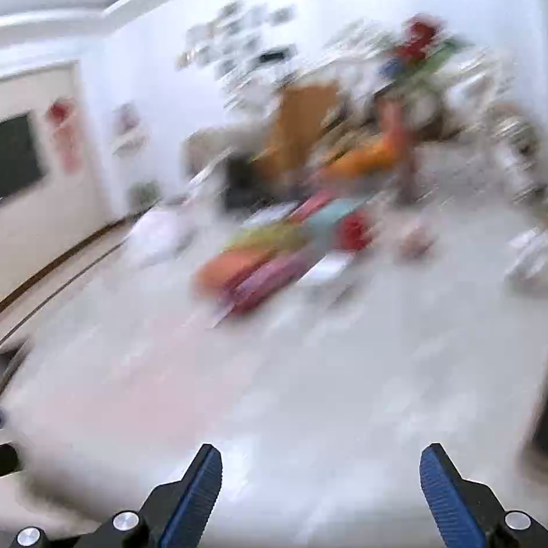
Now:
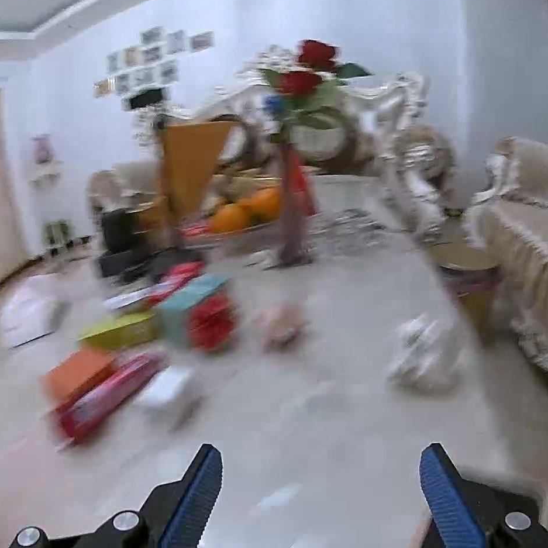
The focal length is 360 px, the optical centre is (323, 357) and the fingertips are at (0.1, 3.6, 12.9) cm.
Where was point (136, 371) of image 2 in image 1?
[290, 264]
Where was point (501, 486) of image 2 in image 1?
out of view
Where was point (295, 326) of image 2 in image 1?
[428, 239]
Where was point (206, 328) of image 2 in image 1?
[352, 235]
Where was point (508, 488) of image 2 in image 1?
out of view
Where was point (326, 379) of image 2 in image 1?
[452, 282]
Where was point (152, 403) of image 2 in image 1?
[319, 279]
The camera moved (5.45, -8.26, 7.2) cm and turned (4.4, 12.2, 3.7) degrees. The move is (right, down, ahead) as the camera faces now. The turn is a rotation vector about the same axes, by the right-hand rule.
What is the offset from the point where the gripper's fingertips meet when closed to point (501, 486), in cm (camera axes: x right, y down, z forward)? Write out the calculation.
Match in image 1: out of view, so can't triangulate
Depth by eye ≈ 19.9 cm
Right of the camera ≈ 11.4 cm
Down from the camera ≈ 8.3 cm
From the fingertips = (right, down, depth) − fingertips = (11.4, 8.3, 19.9) − (0.1, 3.6, 12.9) = (11.3, 4.7, 7.0) cm
Between the fingers? no
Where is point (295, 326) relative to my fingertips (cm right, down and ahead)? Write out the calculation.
Match in image 1: (428, 239)
Lens distortion: too large to triangulate
Depth by eye ≈ 35.2 cm
Right of the camera = (x − centre x) × depth ÷ focal length = (295 − 323) × 35.2 ÷ 360 = -2.7 cm
Down from the camera = (y − centre y) × depth ÷ focal length = (326 − 357) × 35.2 ÷ 360 = -3.0 cm
From the fingertips = (right, down, depth) − fingertips = (-2.7, -3.0, 35.2) − (0.1, 3.6, 12.9) = (-2.8, -6.6, 22.3) cm
Between the fingers? no
